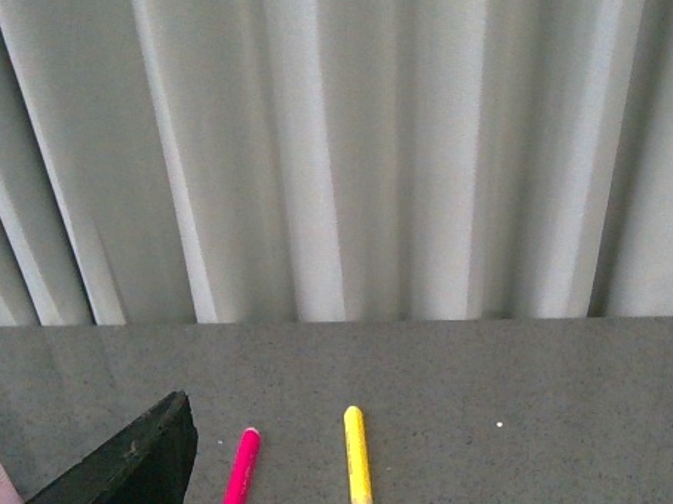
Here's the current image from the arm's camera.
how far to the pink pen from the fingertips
37.2 cm
